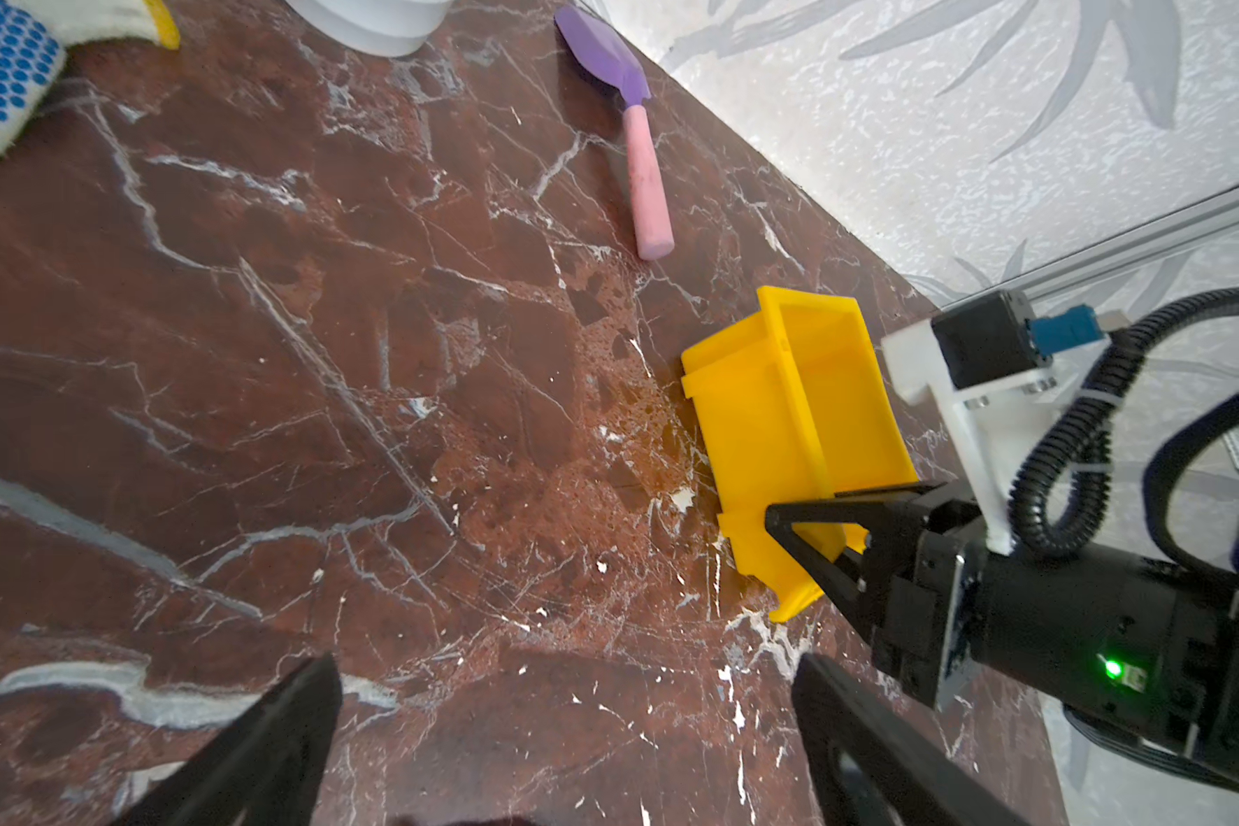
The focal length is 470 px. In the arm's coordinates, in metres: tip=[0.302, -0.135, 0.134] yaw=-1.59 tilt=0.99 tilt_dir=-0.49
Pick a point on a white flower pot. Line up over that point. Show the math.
White flower pot: pixel (383, 27)
Spot straight below the gripper: (394, 648)
Gap right in the image ≈ -0.047 m
Gap up in the image ≈ 0.275 m
Image right, in the arm's axes = (cos(yaw), sin(yaw)) = (cos(-1.59), sin(-1.59)) = (-0.019, -1.000)
Image up, in the arm's axes = (-sin(yaw), cos(yaw)) = (1.000, -0.019)
Move = gap right · image right + gap up · image up = -0.047 · (-0.019, -1.000) + 0.275 · (1.000, -0.019) = (0.276, 0.042) m
Goal = tip + move = (0.302, -0.135) + (0.276, 0.042) = (0.578, -0.093) m
Distance to move = √(0.276² + 0.042²) = 0.279 m
Lined up to begin with (within 0.02 m)? 0.279 ≥ 0.02, so no
